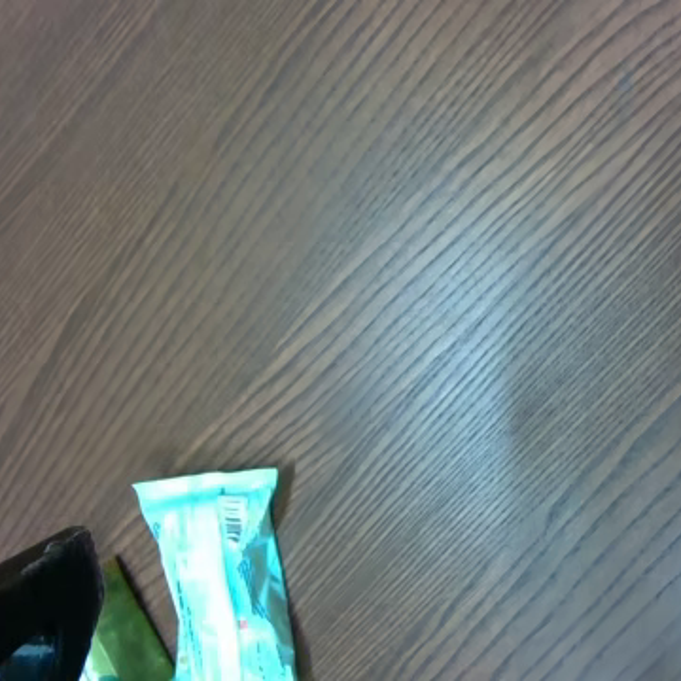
The printed barcode near [233, 502], left or right of the fingertips, and how much? In inches, please.

3.4 inches to the left.

What is the forward (approach-axis) distance from the jaw tips to the printed barcode near [233, 502]? In inches, please.

The printed barcode near [233, 502] is 7.5 inches ahead.

